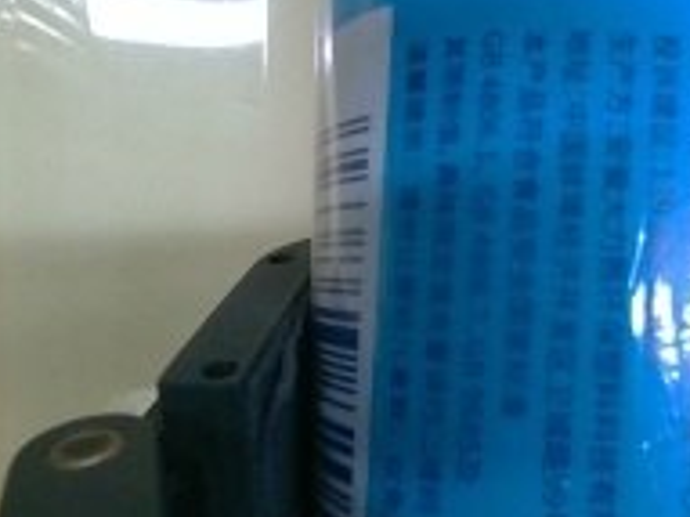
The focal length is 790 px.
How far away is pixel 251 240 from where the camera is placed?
241 mm

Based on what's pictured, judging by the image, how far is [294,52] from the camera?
0.233 metres

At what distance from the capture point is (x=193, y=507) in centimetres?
7.6

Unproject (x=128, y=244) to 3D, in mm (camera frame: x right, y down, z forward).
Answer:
(-59, -4, 237)

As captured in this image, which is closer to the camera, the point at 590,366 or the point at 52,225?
the point at 590,366

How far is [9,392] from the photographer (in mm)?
240

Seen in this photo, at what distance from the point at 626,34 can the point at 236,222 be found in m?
0.188

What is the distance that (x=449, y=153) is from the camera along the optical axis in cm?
6.4

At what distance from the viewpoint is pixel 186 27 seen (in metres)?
0.229

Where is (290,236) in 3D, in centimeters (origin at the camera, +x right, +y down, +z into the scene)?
(-1.5, -0.7, 24.2)

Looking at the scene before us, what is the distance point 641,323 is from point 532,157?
16 mm

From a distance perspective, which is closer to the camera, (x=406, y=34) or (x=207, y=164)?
(x=406, y=34)

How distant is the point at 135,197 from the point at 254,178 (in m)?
0.033

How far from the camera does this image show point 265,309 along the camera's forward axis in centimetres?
8.5

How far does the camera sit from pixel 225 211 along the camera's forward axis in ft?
0.783

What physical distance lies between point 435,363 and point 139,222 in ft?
0.606

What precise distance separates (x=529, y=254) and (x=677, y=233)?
0.012 m

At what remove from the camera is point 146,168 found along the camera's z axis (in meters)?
0.235

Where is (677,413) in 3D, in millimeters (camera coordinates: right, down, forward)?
(26, 12, 58)

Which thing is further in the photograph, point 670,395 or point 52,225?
point 52,225

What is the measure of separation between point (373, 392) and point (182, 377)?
0.057ft
